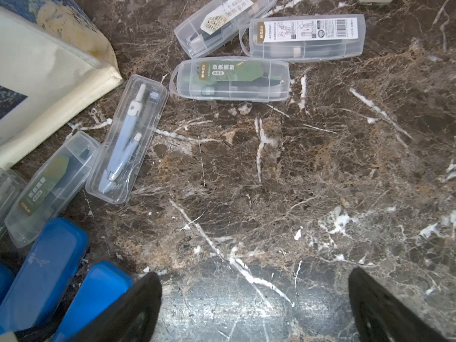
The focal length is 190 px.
The forward offset of the blue case seen at (49, 268) from the gripper's fingertips along the gripper's axis is 3.0 inches.
Seen from the wrist camera, the blue case seen at (49, 268) is offset from the fingertips by 8.6 inches to the left.
